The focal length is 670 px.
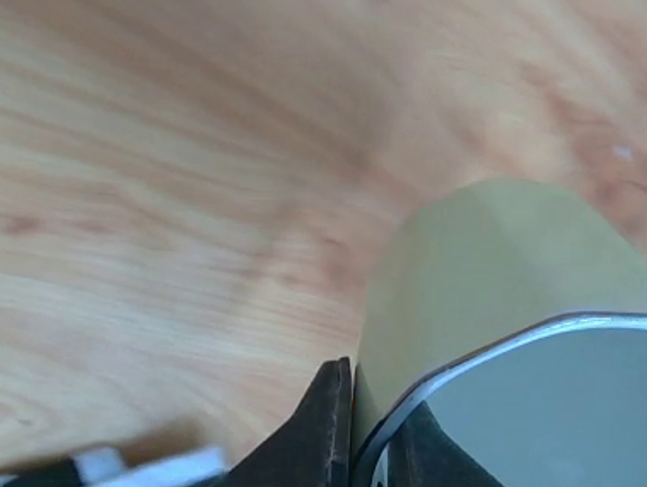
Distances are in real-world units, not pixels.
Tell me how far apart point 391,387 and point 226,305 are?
15.5 centimetres

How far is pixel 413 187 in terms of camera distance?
0.28 m

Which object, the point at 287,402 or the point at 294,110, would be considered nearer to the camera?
the point at 294,110

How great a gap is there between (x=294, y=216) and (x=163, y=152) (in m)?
0.06

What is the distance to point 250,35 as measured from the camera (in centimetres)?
22.9

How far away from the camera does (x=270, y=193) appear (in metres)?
0.25

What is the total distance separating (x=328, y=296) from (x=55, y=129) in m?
0.12

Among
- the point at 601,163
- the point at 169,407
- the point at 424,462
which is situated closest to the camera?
the point at 424,462

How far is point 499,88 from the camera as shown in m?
0.28

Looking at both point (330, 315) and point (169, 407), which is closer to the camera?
point (169, 407)

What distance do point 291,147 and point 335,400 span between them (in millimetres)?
148

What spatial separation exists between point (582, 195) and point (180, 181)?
0.671ft

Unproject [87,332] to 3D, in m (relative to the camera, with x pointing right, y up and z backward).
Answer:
(-0.080, -0.031, -0.233)

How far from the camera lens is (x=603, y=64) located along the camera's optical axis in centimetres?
30.9

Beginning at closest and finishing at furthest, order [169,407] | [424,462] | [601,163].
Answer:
[424,462] → [169,407] → [601,163]

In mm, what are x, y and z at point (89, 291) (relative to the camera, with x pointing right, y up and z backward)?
(-78, -16, -229)

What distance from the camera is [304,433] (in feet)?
0.33

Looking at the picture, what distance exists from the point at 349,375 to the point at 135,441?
0.492 feet

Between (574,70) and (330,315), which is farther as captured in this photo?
(574,70)

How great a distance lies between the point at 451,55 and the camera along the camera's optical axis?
0.27m

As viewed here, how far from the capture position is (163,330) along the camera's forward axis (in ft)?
0.81

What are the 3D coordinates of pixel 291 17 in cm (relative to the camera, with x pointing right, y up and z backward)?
(-1.1, 7.6, -23.4)

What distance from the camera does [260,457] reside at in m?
0.09
